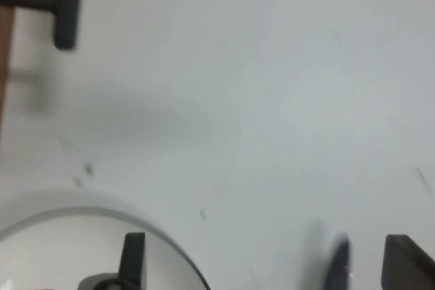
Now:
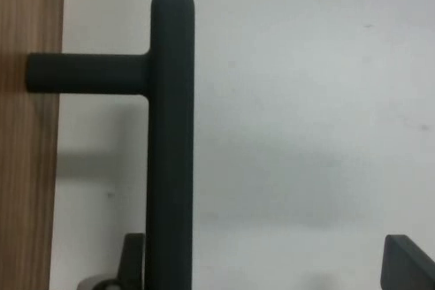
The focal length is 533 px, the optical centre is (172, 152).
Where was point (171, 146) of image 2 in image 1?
out of view
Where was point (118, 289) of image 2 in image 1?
on the gripper
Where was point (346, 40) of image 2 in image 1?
out of view
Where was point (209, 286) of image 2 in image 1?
[244, 3]
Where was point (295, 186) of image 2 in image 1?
out of view
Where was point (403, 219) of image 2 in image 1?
out of view
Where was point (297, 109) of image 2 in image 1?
out of view
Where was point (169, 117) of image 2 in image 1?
out of view
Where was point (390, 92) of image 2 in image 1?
out of view
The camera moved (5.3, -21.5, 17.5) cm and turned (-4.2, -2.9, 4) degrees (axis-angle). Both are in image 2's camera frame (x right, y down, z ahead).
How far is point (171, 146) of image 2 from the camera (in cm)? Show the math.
In image 1: out of view, so can't triangulate
Depth by eye ≈ 14.8 cm
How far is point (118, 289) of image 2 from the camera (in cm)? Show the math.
In image 1: it moves with the camera, so can't triangulate
Depth by eye ≈ 12.7 cm
